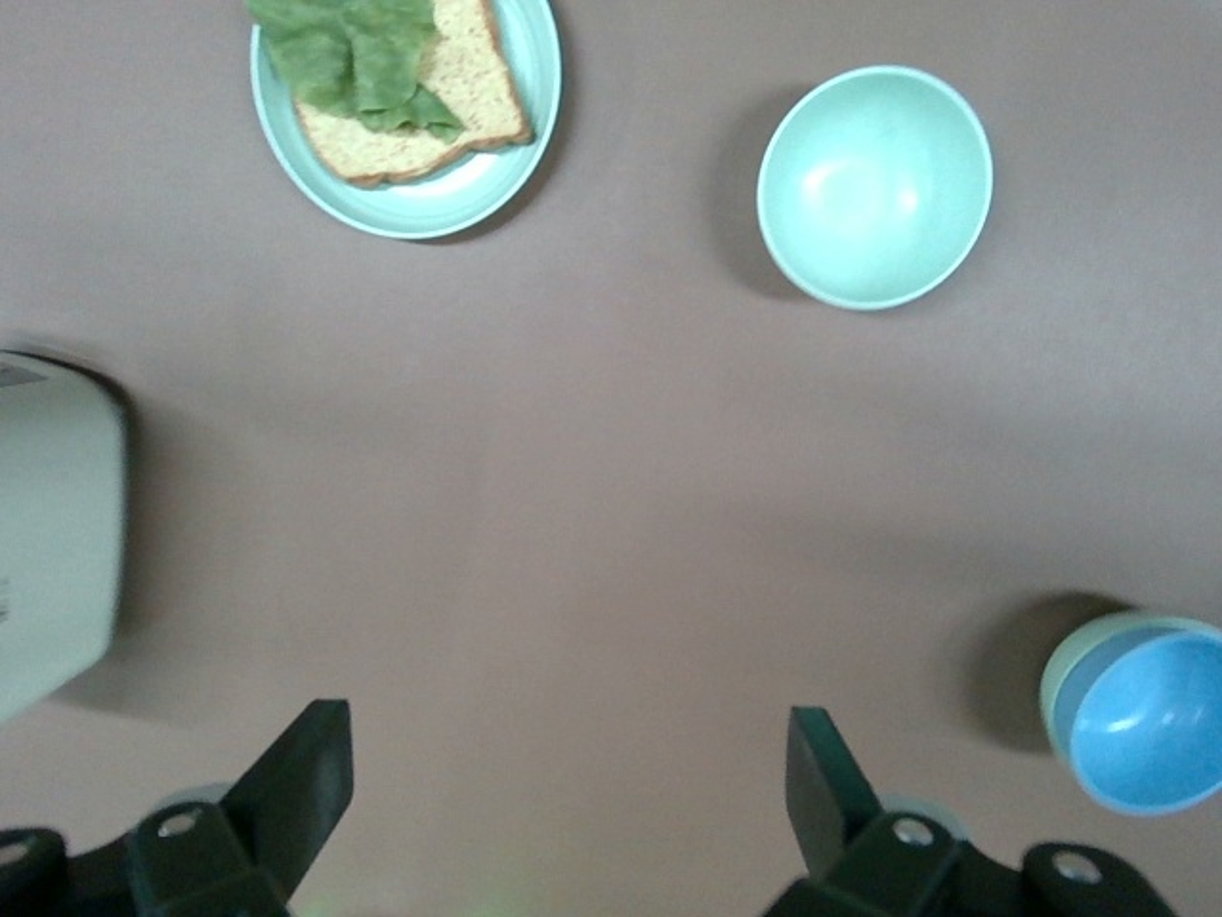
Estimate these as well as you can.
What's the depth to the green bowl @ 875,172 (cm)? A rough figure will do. 47 cm
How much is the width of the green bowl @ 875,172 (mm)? 136 mm
